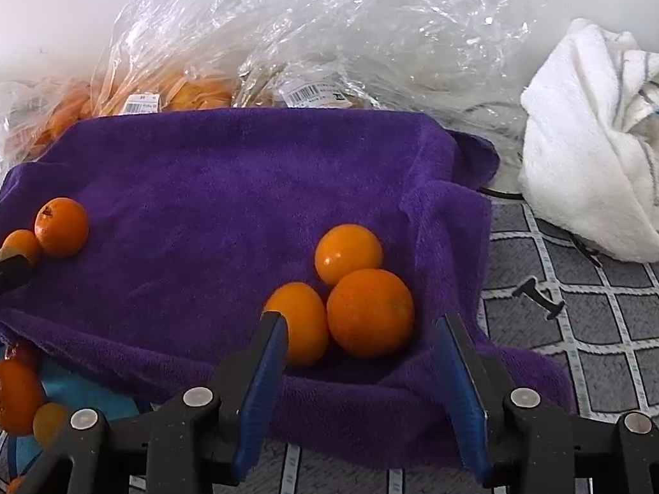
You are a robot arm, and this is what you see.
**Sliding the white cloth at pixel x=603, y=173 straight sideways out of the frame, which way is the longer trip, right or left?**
left

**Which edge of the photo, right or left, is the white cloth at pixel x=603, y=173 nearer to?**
right

